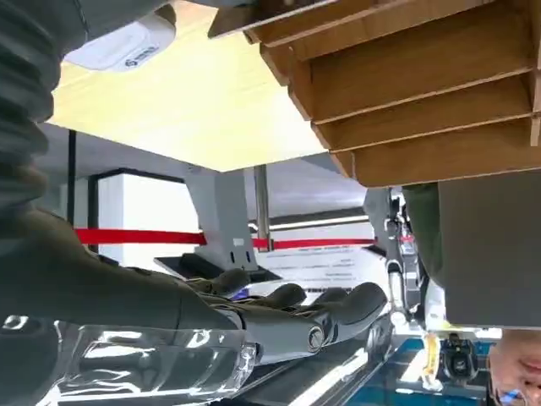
the sensor seen at (117, 46) distance from viewpoint:
10.2 in.
the spot at pixel (85, 126) distance from viewpoint:
18.6 in.
the spot at pixel (345, 115) distance from viewpoint:
7.2 in.
